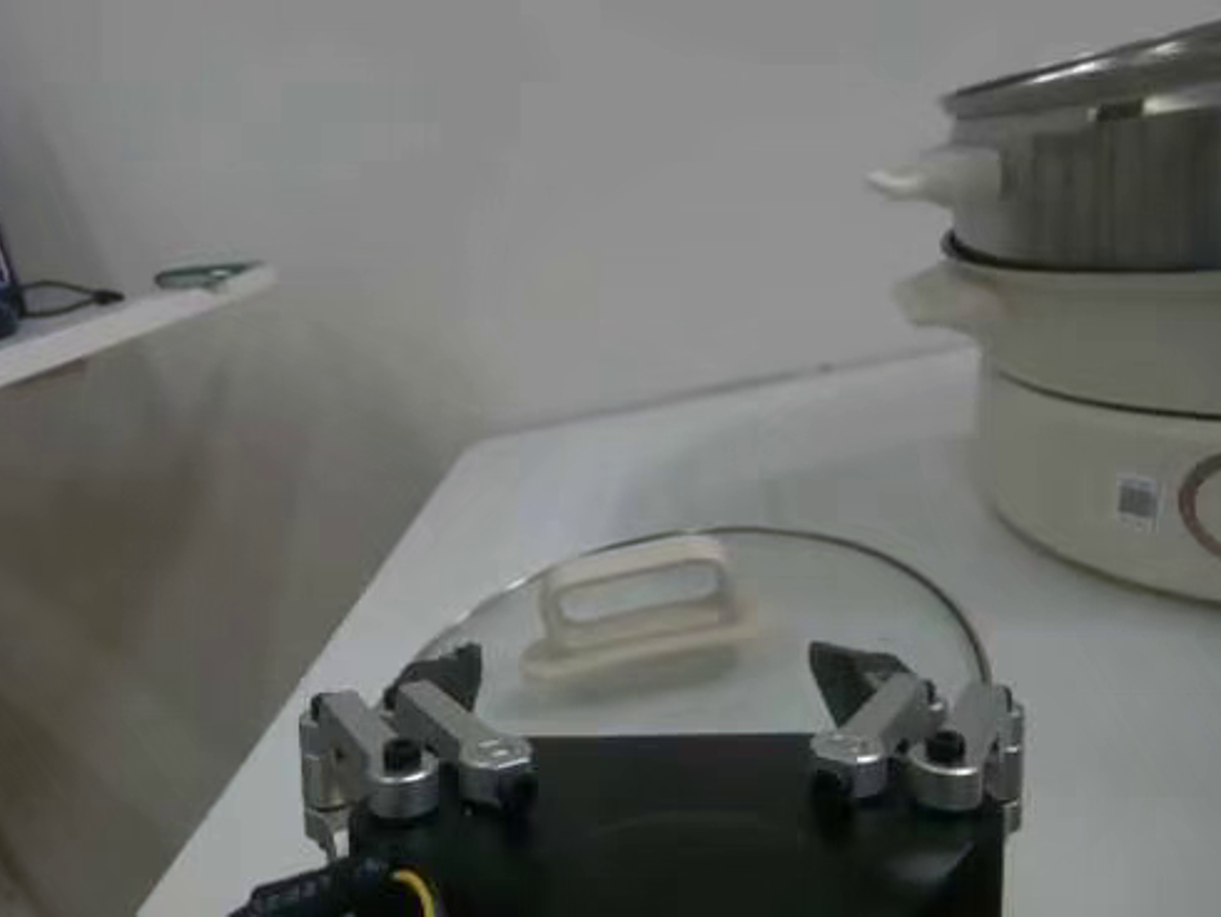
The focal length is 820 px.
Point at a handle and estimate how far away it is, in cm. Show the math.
Position in the image: (955, 173)
Edges: (868, 178), (1000, 178)
Size in pixels = 1000 - 868 = 132 px
Actual size ≈ 5.9 cm
Depth = focal length × actual size / size in pixels = 820 × 5.9 / 132 = 36.7 cm
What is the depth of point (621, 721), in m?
0.362
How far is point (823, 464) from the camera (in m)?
0.567
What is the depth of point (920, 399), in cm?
63.4
